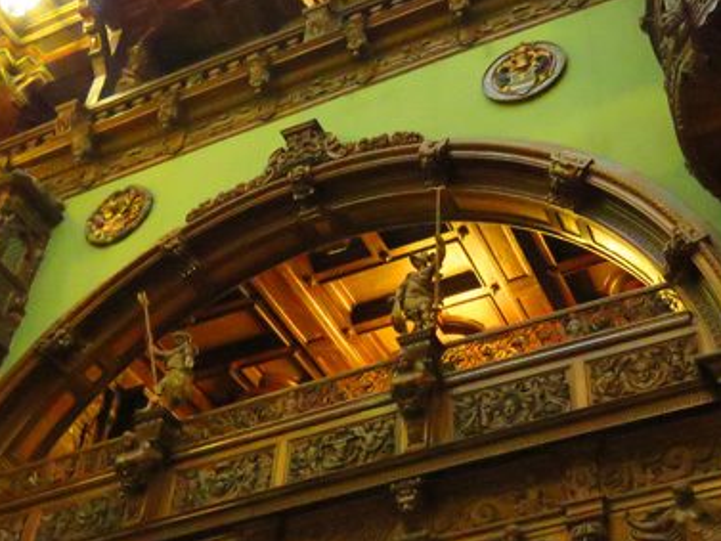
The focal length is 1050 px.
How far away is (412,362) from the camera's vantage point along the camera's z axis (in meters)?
8.10

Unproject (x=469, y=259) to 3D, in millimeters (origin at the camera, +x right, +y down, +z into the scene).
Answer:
(1193, -125, 11312)

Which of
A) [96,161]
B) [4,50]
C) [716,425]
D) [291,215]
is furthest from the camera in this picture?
[4,50]

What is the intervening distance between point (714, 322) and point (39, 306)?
706 centimetres

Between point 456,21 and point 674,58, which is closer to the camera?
point 674,58

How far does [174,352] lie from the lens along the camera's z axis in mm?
9639

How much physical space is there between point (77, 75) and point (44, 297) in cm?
577

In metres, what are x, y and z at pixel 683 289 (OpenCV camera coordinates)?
(2.38, 0.14, 7.51)

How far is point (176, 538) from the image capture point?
8.08m

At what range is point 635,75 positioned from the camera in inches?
362

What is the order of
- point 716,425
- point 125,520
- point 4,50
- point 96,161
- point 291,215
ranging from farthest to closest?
point 4,50, point 96,161, point 291,215, point 125,520, point 716,425

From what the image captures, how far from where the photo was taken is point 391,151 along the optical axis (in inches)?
391

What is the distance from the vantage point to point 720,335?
711 cm

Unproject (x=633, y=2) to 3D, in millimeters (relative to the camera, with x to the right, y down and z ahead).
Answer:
(2638, -2583, 9865)

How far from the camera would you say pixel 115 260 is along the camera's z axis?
1123cm

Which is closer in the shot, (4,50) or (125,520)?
(125,520)

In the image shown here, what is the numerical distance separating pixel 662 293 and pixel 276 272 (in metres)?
5.17

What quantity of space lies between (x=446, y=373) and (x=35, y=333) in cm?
485

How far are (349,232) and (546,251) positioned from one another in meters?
2.37

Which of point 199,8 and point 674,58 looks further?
point 199,8

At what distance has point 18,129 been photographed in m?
15.5

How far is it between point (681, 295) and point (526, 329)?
4.07ft

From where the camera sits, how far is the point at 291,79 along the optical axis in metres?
11.8
